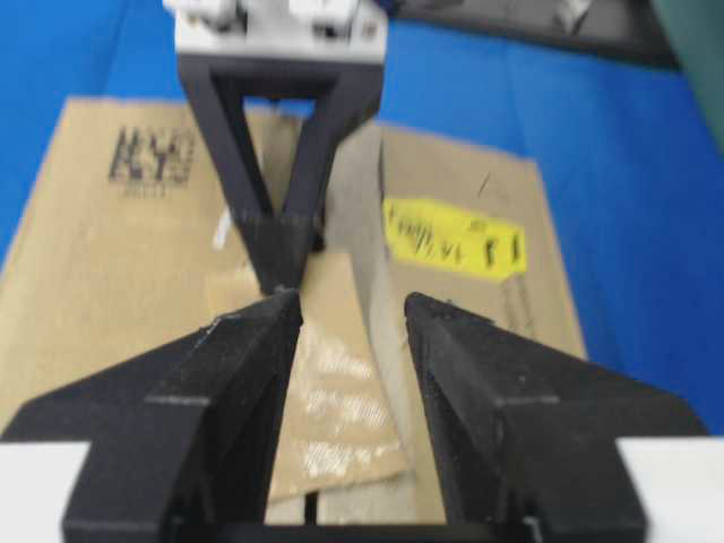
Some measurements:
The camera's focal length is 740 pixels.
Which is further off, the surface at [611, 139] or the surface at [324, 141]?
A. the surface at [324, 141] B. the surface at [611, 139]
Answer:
B
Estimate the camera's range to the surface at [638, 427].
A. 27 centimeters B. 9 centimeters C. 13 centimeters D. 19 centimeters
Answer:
B
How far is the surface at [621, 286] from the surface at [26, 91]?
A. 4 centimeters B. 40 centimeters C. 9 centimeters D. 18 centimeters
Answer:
B
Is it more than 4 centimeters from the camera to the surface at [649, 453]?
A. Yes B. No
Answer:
A
